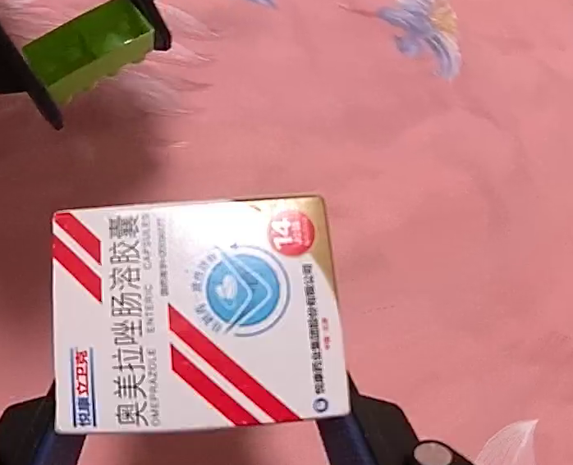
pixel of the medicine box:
(199, 316)
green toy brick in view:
1
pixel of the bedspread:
(536, 193)
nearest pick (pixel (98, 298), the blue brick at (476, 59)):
No blue brick in this image
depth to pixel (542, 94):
31.8 cm
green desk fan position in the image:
Not visible
